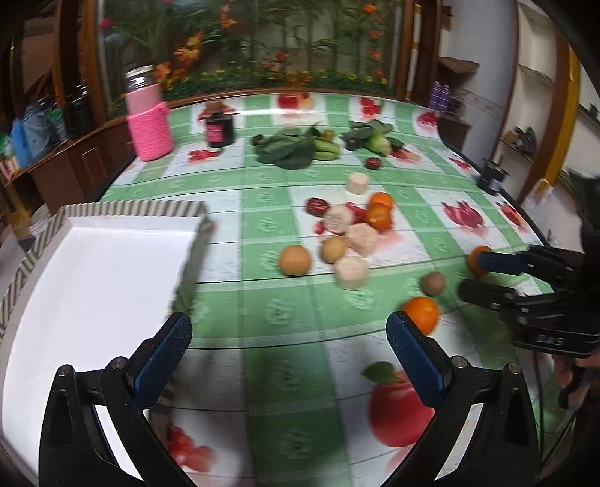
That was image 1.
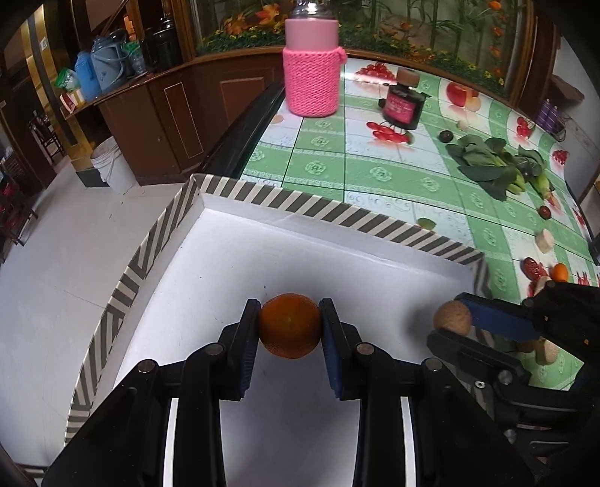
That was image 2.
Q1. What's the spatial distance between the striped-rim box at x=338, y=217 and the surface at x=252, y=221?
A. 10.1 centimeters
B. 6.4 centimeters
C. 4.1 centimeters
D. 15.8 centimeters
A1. B

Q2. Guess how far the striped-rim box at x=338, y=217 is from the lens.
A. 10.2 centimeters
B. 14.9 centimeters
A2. B

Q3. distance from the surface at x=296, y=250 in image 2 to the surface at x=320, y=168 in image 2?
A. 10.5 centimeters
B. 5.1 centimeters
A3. A

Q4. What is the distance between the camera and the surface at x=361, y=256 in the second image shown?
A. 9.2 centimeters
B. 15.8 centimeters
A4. B

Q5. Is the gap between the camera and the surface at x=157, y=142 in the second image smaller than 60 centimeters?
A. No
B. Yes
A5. A

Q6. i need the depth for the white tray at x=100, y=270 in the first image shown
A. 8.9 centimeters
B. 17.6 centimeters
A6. B

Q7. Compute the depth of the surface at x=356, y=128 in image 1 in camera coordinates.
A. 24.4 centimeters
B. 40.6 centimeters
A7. B

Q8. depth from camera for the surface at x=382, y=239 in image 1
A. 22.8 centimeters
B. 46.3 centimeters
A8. A

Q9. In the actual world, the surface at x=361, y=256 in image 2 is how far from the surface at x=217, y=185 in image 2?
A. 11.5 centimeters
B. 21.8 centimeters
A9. A

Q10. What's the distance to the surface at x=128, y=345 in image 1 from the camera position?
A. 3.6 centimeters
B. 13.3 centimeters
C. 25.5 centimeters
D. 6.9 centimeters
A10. B

